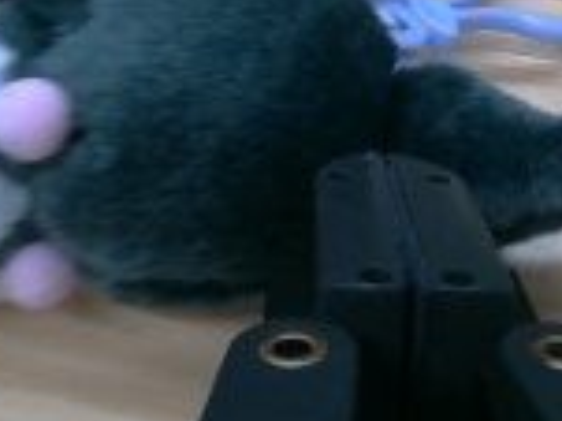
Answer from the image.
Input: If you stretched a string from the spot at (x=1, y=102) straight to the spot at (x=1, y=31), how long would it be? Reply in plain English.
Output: The Euclidean distance from the spot at (x=1, y=102) to the spot at (x=1, y=31) measures 1.6 centimeters.
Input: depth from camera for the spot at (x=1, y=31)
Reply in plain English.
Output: The estimated depth of the spot at (x=1, y=31) from the camera is 11.8 centimeters.
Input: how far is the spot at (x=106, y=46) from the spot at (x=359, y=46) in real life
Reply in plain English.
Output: The segment joining the spot at (x=359, y=46) and the spot at (x=106, y=46) has a length of 3.6 centimeters.
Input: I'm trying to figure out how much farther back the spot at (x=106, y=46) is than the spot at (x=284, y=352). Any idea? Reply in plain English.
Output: Compared with the spot at (x=284, y=352), the spot at (x=106, y=46) is farther from the lens by 3.8 centimeters.
